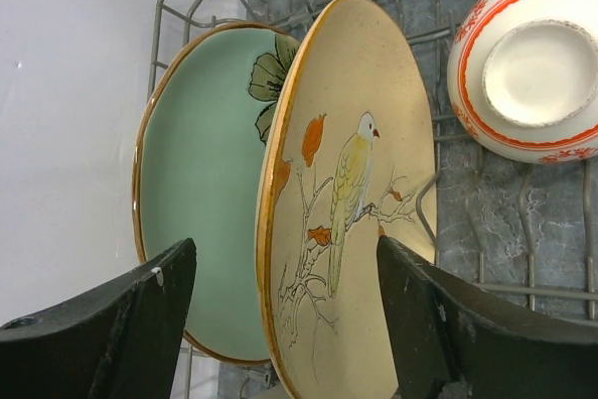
[request] gripper needs to line up with the dish rack at (164, 16) — move left or right?
[reply] left
[request] In terms of the image's left and right, which way does the dish rack at (164, 16) go to reach the red-and-white bowl at (532, 56)?
[reply] right
[request] Horizontally in the photo, is the path from the cream plate at (345, 208) to the green plate at (199, 187) to the right or to the left?
[reply] left
[request] To land on the cream plate at (345, 208), should the red-and-white bowl at (532, 56) move up or down on screen?
[reply] down
[request] To get to the dish rack at (164, 16), which way along the depth axis does the cream plate at (345, 208) move, closer to the camera or farther from it?
[reply] farther
